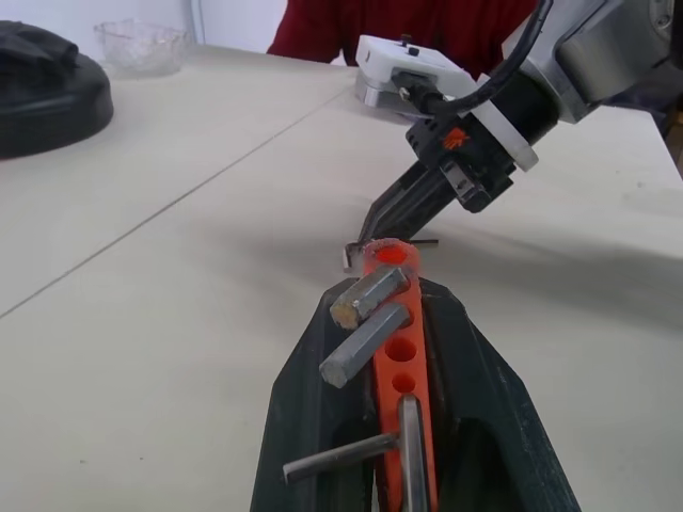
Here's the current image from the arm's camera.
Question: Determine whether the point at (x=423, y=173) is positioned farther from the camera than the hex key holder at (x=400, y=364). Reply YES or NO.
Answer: YES

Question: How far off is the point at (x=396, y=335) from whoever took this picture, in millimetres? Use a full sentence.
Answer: The point at (x=396, y=335) appears at a camera distance of 67 millimeters.

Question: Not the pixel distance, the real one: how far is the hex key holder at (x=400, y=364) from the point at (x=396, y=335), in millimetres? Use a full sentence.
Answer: The point at (x=396, y=335) lies at a distance from the hex key holder at (x=400, y=364) of about 5 millimeters.

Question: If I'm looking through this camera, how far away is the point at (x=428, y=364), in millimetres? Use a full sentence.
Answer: In this image, the depth of the point at (x=428, y=364) is roughly 68 millimeters.

